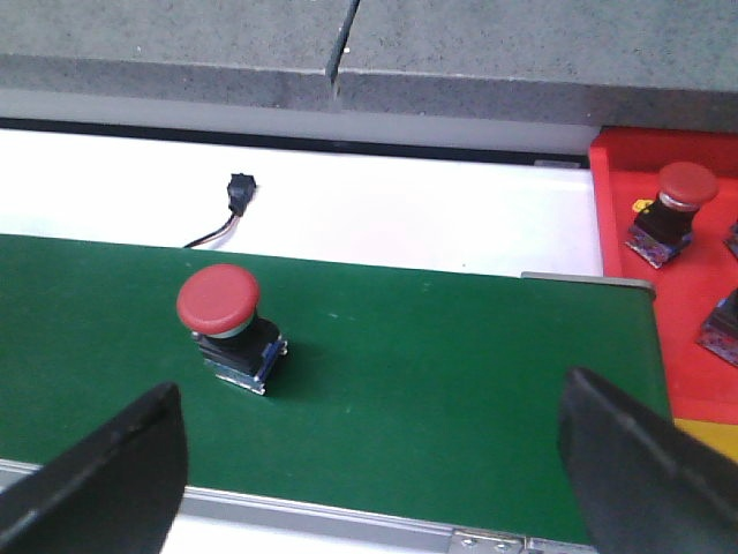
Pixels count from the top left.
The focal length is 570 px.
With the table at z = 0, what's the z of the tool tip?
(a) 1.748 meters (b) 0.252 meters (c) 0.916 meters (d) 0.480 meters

b

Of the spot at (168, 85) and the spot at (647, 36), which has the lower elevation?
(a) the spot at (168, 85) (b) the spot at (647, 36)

a

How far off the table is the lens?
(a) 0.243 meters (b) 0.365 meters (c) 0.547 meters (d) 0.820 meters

b

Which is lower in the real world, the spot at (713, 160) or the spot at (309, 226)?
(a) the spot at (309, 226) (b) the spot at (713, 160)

a

